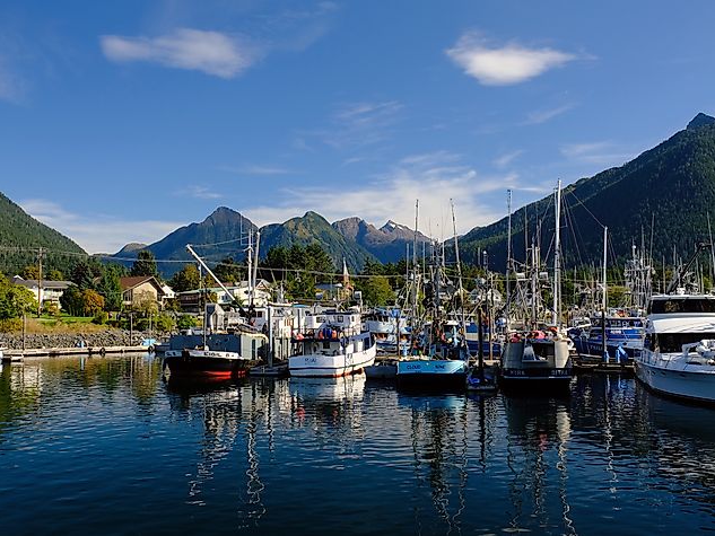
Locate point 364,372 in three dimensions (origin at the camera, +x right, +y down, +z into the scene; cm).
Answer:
(66, 1039, 6689)

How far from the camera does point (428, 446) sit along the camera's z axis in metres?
32.9

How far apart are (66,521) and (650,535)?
18046 mm

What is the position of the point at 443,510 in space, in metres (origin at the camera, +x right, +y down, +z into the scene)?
(2.87, 8.13, 22.69)

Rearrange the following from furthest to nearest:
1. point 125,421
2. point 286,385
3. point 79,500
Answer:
point 286,385 → point 125,421 → point 79,500

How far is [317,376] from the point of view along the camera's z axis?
204 ft

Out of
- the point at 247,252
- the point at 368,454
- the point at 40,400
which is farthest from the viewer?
the point at 247,252

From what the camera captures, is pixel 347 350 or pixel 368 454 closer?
pixel 368 454

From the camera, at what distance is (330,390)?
55.3 metres

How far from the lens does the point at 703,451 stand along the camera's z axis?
31.0 meters

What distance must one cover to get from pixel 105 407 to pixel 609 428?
106 ft

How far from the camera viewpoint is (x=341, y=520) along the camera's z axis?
21.6m

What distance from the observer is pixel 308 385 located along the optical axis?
59382 mm

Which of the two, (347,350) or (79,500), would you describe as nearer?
(79,500)

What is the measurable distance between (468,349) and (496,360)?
509 cm

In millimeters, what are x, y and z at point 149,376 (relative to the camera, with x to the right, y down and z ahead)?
(-21271, 11116, 69028)

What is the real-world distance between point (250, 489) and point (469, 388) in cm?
3032

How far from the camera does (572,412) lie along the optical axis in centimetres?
4322

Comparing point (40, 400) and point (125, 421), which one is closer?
point (125, 421)

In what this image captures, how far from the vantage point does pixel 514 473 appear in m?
28.0

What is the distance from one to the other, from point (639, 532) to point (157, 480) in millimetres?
17475

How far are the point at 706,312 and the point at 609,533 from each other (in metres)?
35.2

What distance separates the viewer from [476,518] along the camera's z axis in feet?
71.9
